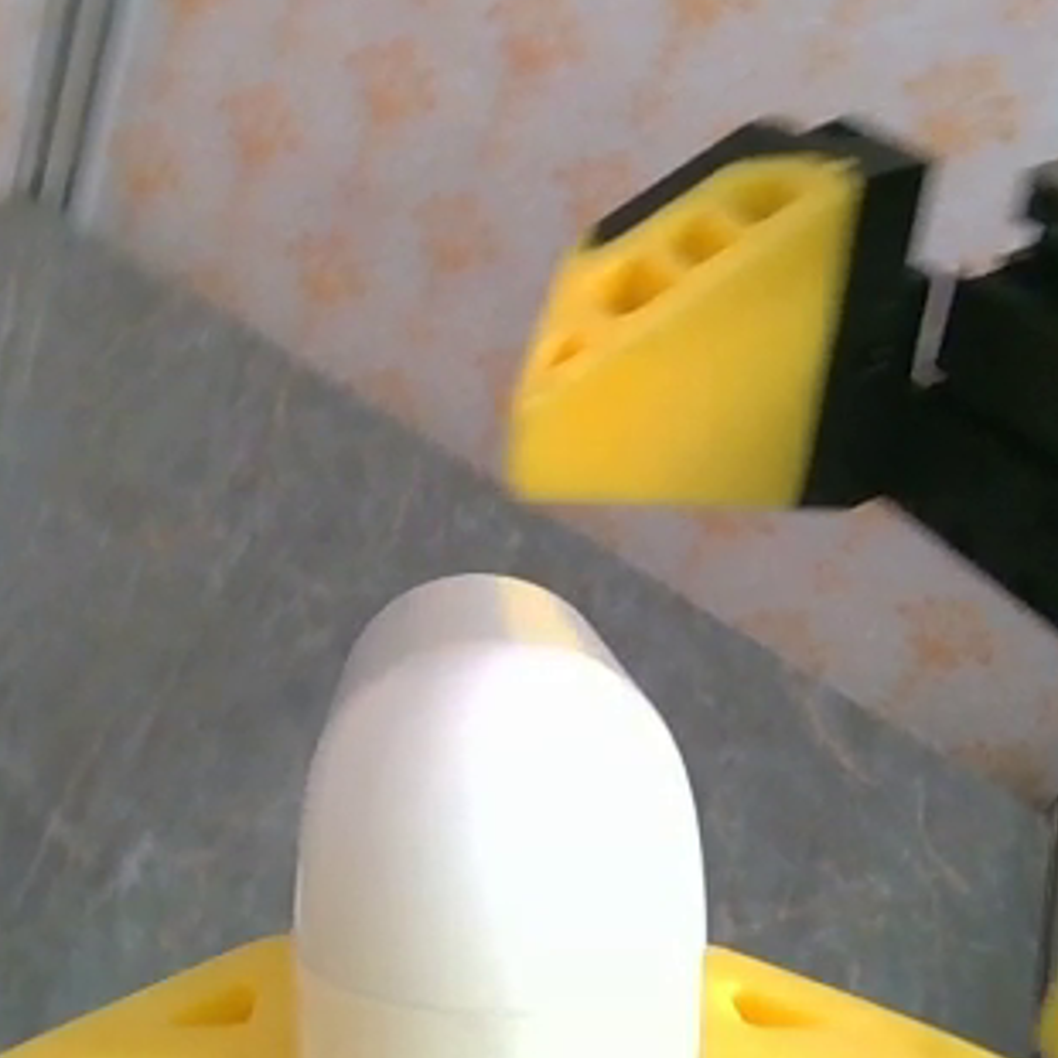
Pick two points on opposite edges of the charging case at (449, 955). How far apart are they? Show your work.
Physical span ~ 2.0 cm
Edge pixels: (295, 955), (701, 955)
Apparent span = 701 - 295 = 406 px
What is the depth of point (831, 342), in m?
0.20
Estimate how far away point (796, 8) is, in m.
0.66
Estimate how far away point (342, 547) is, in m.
0.67
